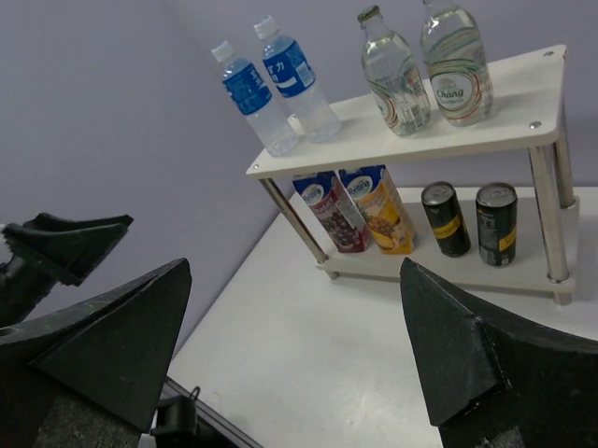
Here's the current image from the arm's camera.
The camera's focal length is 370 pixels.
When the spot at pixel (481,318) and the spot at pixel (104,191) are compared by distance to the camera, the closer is the spot at pixel (481,318).
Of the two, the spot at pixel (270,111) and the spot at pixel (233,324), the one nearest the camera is the spot at pixel (270,111).
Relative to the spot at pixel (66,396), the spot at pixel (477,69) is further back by 338 mm.
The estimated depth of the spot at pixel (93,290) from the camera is 827 mm.
